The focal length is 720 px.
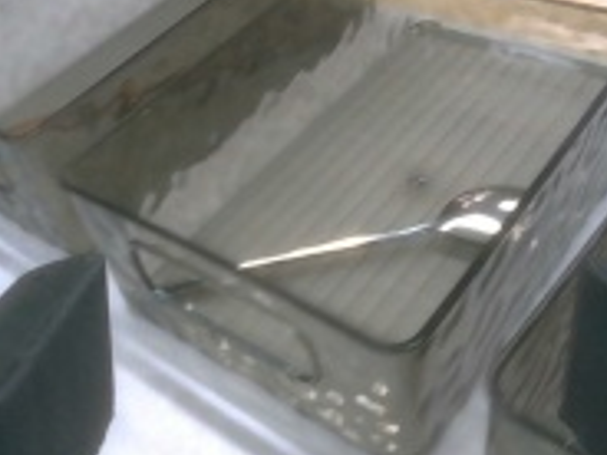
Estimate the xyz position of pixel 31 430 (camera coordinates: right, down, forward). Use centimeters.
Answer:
(-2.6, 2.0, 6.7)

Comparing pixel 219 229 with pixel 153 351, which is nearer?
pixel 153 351

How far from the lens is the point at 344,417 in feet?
0.788

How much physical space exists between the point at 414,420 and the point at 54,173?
0.601 feet

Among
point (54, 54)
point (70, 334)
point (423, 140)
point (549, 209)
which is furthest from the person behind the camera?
point (54, 54)

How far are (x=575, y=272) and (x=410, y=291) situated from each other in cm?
10.1

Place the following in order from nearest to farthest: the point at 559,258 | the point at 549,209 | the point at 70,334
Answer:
1. the point at 70,334
2. the point at 549,209
3. the point at 559,258

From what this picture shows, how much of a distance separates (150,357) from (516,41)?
0.271 metres

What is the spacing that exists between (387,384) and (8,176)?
0.674 feet

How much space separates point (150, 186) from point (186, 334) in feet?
0.217

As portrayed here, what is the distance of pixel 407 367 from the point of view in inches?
7.75

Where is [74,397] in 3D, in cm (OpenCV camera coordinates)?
(-2.6, 1.9, 7.9)

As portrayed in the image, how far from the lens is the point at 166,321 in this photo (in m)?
0.292

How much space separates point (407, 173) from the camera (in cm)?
35.1

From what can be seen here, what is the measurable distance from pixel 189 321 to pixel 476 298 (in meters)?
0.112

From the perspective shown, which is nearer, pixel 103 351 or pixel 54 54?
pixel 103 351

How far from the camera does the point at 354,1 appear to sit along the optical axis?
38.5 cm

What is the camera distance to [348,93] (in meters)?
0.402

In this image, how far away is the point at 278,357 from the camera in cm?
24.9

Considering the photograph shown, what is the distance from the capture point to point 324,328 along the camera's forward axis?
0.664 ft

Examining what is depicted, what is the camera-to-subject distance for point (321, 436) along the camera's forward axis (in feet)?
0.851

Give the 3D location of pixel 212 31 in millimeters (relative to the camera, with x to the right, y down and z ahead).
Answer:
(-44, -95, 349)

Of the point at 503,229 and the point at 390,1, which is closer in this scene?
the point at 503,229
